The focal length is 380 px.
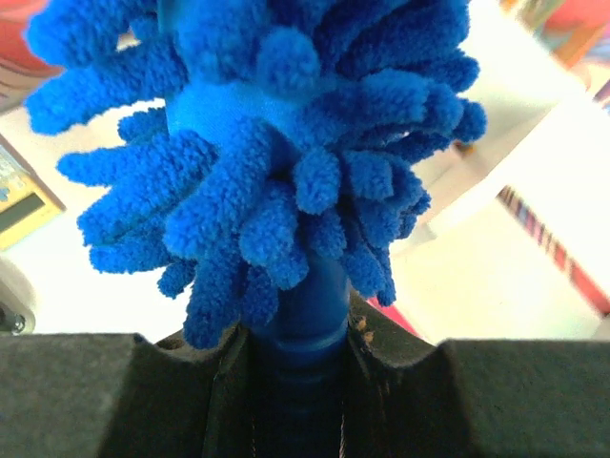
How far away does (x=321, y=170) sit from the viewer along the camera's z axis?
6.7 centimetres

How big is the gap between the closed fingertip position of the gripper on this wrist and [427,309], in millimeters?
184

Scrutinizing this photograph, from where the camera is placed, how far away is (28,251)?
1.493 ft

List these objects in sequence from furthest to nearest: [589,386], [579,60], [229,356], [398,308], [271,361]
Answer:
[579,60], [398,308], [271,361], [229,356], [589,386]

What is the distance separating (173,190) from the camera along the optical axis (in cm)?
6.7

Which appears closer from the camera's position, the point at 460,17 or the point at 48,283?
the point at 460,17

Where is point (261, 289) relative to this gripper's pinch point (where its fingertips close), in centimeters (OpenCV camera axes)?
(-0.7, -0.6, -7.3)

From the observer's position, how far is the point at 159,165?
0.066m

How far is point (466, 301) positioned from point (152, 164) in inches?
11.72

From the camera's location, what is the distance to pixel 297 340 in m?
0.086

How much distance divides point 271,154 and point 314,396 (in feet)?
0.197

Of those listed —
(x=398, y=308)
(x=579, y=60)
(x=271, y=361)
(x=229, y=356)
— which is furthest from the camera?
(x=579, y=60)

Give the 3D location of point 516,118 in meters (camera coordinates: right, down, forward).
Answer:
(0.154, -0.083, 0.272)

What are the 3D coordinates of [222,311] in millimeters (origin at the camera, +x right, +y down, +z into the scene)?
(-16, 15, 74)

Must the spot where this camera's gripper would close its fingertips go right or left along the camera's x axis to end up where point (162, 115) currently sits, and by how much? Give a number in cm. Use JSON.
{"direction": "left", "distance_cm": 2.9}

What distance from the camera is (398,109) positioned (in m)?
0.066

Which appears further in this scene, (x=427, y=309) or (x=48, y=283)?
(x=48, y=283)

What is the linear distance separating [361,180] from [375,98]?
0.014 meters

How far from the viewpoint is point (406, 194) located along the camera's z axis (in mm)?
75

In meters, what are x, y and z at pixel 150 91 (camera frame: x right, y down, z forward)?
(-0.027, -0.024, 0.065)

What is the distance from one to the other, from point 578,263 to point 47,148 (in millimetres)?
614

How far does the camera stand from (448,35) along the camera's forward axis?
2.74 inches

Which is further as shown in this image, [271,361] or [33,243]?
[33,243]

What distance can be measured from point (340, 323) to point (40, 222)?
1.625 ft

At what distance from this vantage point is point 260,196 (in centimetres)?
6.7

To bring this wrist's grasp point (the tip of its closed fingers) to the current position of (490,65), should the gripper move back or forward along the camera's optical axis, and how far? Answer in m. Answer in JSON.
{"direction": "forward", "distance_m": 0.114}

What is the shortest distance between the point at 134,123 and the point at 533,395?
3.28 inches
